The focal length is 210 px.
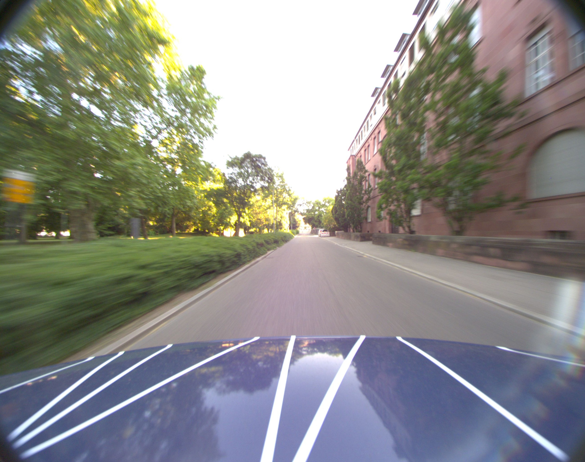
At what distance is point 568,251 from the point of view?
5.10 m

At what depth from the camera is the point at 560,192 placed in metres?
7.77

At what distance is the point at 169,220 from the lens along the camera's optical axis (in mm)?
44828

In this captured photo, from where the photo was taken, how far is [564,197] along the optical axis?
7.66 meters

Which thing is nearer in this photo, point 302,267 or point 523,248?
point 523,248

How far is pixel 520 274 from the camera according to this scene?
20.3ft

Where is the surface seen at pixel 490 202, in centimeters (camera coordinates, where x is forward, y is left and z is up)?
(1046, -1003, 158)

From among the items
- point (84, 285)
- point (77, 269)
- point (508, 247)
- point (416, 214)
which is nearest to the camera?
point (84, 285)

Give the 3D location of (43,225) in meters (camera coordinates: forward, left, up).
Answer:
(30.76, 37.51, 1.14)

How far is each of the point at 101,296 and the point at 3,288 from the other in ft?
3.20

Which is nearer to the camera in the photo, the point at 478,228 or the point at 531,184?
the point at 531,184

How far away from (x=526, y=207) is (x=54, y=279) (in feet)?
46.1

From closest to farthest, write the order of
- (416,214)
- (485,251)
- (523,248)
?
(523,248) → (485,251) → (416,214)

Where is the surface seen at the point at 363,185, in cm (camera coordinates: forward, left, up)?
(2851, -972, 654)

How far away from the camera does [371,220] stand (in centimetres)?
2888

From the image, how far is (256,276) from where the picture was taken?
8.18 meters

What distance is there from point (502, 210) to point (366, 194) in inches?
770

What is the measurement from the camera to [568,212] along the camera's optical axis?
7.33 meters

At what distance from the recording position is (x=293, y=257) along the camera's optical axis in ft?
44.2

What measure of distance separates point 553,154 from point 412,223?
8008 millimetres

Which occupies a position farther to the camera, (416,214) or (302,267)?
(416,214)

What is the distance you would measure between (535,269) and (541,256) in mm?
425

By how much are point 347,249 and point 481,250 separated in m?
11.1
